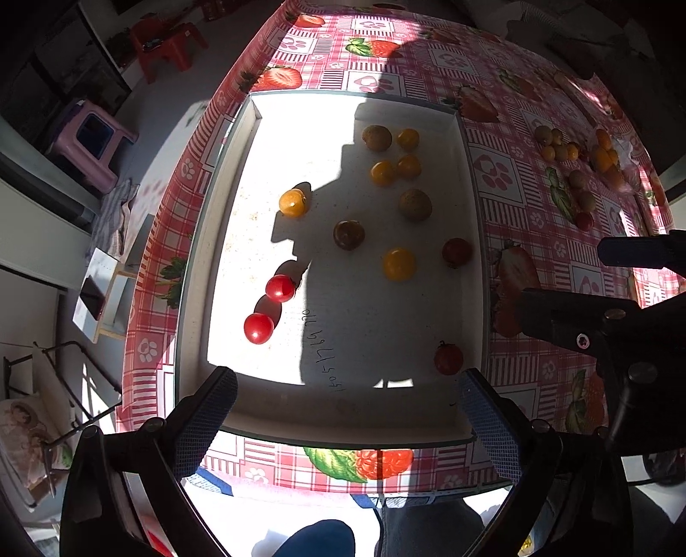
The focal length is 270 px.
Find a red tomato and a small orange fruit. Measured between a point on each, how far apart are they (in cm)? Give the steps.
Red tomato: at (258, 327), depth ≈ 16.8 cm
Small orange fruit: at (398, 262), depth ≈ 18.1 cm
Offset across the image ≈ 10.5 cm
Depth offset = 18.1 − 16.8 = 1.3 cm
Total distance = √(offset across the image² + depth offset²) = √(10.5² + 1.3²) = 10.6 cm
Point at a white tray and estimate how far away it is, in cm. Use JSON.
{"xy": [380, 331], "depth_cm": 18.6}
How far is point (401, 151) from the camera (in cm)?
21.8
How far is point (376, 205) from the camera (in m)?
0.205
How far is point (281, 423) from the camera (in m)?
0.168
